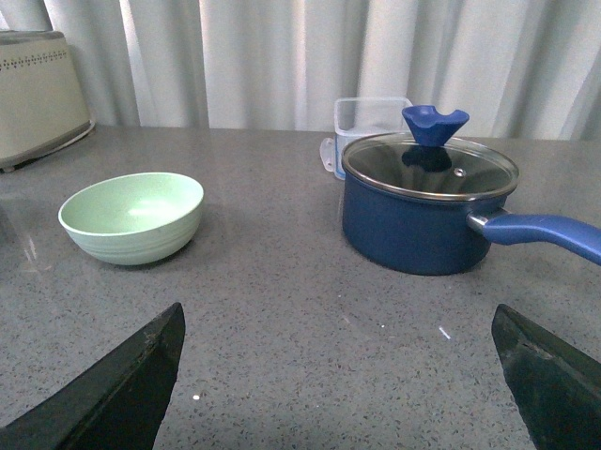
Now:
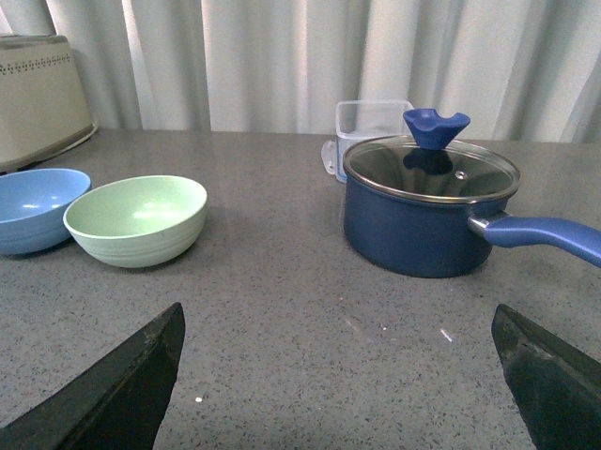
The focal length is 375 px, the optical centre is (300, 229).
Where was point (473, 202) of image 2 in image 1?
[472, 199]
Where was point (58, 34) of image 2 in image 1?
[55, 29]
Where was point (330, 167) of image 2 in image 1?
[328, 164]
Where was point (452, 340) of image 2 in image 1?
[450, 338]
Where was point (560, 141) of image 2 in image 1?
[558, 138]
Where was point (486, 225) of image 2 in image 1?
[485, 222]
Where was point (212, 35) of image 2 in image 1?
[210, 31]
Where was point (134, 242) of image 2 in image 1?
[131, 239]
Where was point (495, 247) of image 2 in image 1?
[493, 245]
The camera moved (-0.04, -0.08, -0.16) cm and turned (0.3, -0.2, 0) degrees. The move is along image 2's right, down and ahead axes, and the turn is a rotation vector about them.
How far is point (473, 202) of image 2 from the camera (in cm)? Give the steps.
In image 1: (472, 199)
Lens distortion: small
Without the rotation = (472, 199) rotated by (-0.3, 0.2, 0) degrees = (474, 201)
Shift in x = 474 − 473 = 1 px, too small to triangulate
Estimated depth ≈ 31.2 cm
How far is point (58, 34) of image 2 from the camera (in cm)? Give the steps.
In image 1: (55, 29)
Lens distortion: small
Without the rotation = (55, 29) rotated by (-0.3, 0.2, 0) degrees = (58, 32)
Shift in y = 32 − 34 = -2 px, too small to triangulate
Estimated depth ≈ 70.9 cm
